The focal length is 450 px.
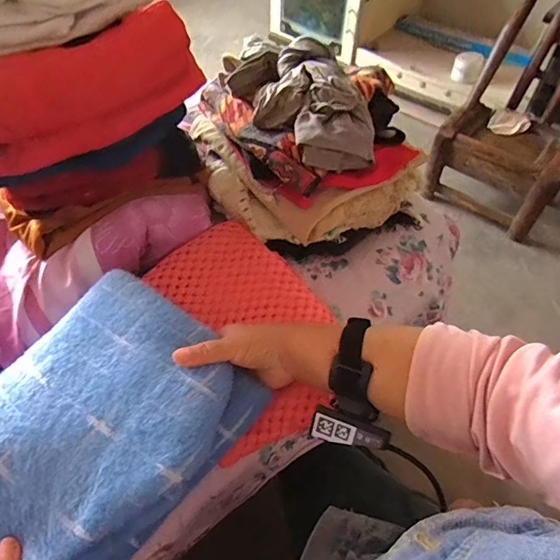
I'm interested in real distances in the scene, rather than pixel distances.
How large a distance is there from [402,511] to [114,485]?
34.7cm

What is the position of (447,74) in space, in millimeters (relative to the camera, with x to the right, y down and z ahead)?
(583, -703, 1691)

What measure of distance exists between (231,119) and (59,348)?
33.9 centimetres

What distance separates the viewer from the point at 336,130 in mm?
510

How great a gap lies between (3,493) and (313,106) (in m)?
0.479

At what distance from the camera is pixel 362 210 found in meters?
0.549

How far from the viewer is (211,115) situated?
2.045 feet

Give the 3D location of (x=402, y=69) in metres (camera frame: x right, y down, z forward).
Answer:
(0.438, -0.743, 1.738)

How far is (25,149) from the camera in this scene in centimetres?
41.5

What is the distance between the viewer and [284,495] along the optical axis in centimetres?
67.2

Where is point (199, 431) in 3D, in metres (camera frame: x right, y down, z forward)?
(-0.067, 0.128, 0.365)

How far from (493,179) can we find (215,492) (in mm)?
1220

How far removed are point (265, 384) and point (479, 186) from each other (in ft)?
3.823

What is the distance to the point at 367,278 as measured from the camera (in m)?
0.568

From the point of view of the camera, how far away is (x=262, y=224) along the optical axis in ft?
1.921

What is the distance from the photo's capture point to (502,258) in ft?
4.390

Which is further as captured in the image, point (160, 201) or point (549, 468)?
point (160, 201)

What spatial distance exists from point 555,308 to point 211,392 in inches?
43.62

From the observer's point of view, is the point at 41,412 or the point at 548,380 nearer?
the point at 548,380

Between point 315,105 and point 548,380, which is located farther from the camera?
point 315,105

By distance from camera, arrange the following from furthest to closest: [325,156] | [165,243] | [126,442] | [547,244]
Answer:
[547,244]
[165,243]
[325,156]
[126,442]

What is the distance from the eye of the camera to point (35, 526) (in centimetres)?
33.6

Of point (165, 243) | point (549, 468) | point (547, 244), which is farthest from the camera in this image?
point (547, 244)
